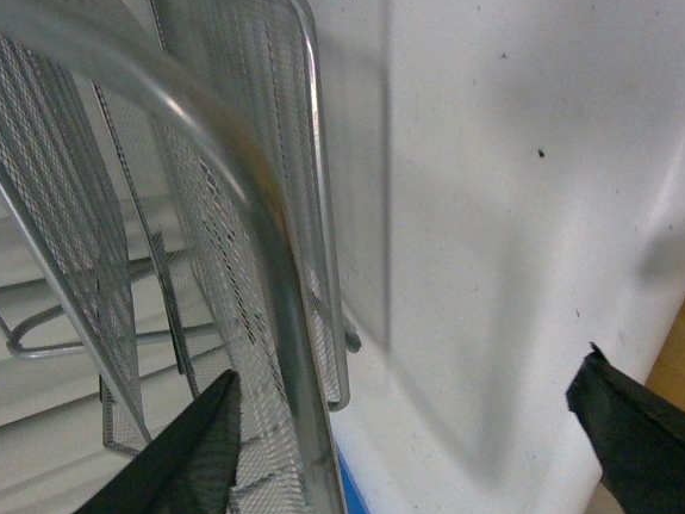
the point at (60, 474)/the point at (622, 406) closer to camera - the point at (622, 406)
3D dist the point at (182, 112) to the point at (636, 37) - 103 mm
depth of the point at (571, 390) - 102 mm
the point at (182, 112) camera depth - 65 mm
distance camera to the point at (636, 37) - 108 mm
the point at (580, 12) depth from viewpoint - 119 mm
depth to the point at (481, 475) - 243 mm
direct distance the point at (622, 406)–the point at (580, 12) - 96 mm
